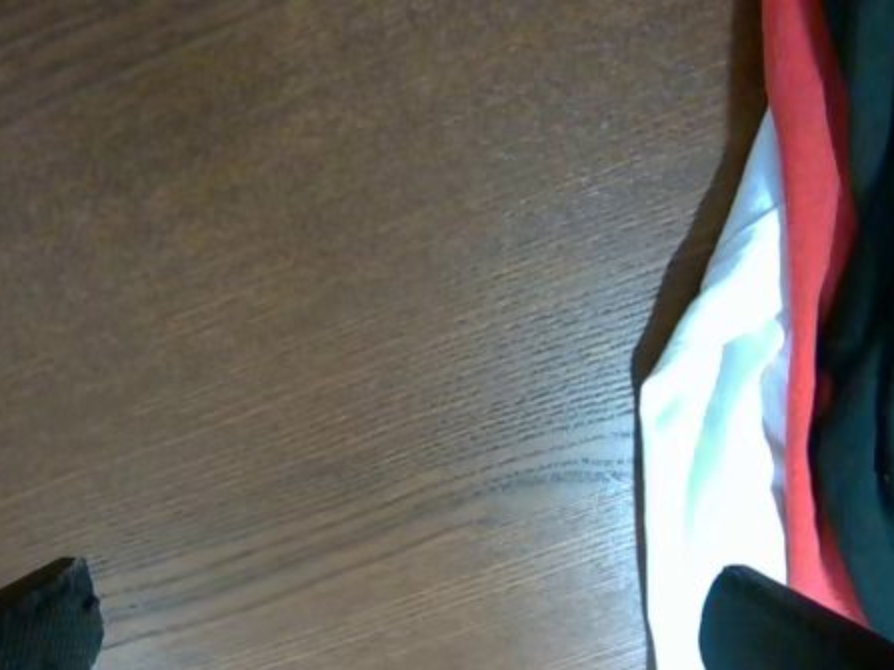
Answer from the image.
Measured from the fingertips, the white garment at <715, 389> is 6 inches away.
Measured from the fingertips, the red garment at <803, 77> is 7 inches away.
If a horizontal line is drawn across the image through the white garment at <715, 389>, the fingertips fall below it.
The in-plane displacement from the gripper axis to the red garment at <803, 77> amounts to 4 inches to the right and 3 inches up.
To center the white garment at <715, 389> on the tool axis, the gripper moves 4 inches to the right and 1 inch down.
